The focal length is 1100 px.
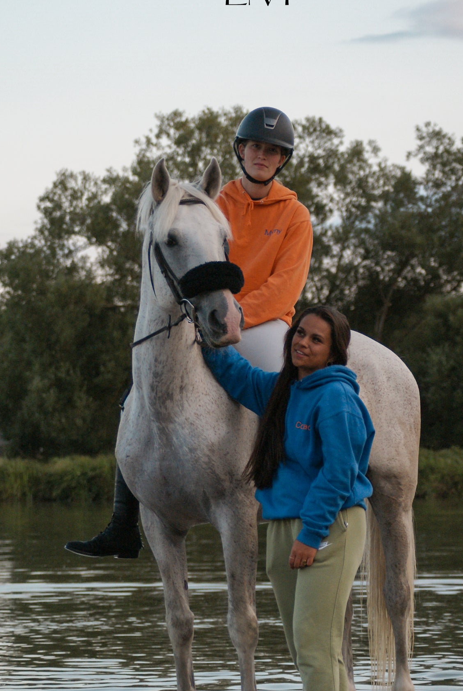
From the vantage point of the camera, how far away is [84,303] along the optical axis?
39466 millimetres

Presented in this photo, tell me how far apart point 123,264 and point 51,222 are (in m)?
5.15

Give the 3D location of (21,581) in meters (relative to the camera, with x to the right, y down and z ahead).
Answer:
(-2.31, 2.61, 12.10)

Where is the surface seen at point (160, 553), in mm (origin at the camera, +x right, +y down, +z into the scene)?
(-328, 964, 5080)

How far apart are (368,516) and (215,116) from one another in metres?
37.2

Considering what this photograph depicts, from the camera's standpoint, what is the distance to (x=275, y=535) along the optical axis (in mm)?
4537

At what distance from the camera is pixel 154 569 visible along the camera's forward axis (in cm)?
1402

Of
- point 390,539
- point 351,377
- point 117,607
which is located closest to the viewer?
point 351,377

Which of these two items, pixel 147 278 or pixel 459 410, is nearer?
pixel 147 278

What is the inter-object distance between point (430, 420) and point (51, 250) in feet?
53.2

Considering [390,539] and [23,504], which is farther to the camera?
[23,504]

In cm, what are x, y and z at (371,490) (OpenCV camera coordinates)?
(59, 61, 456)

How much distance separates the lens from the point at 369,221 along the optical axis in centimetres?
4912

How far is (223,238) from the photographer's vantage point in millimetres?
4859

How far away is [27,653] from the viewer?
7.83 m

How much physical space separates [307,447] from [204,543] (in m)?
13.7

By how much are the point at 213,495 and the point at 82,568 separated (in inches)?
374

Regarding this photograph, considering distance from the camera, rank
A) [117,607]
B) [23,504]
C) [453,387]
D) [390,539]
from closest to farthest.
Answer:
1. [390,539]
2. [117,607]
3. [23,504]
4. [453,387]

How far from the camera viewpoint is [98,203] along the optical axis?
136ft

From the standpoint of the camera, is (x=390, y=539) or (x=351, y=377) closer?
(x=351, y=377)

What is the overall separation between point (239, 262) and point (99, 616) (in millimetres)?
5007

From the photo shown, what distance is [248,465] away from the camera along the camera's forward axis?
4570mm

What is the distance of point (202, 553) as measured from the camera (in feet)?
52.0
